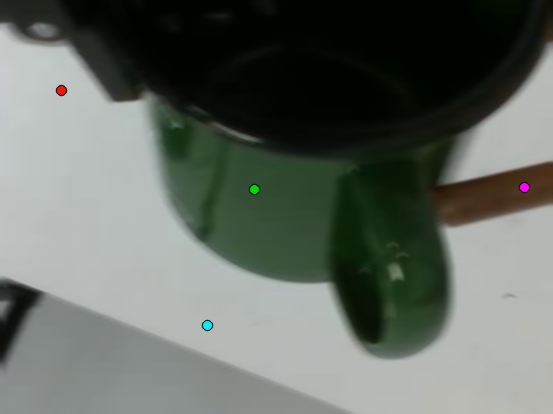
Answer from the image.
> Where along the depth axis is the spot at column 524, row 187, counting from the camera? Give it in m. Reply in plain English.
The distance from the camera to the spot at column 524, row 187 comes out to 0.185 metres.
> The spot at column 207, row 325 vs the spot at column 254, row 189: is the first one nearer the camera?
No
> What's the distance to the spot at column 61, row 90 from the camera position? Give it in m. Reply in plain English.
The spot at column 61, row 90 appears at a camera distance of 0.445 metres.
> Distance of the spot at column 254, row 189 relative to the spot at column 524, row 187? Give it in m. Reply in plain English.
The real-world distance between the spot at column 524, row 187 and the spot at column 254, row 189 is approximately 0.059 metres.
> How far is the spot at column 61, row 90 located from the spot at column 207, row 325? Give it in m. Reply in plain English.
distance from the spot at column 61, row 90 to the spot at column 207, row 325 is roughly 0.219 metres
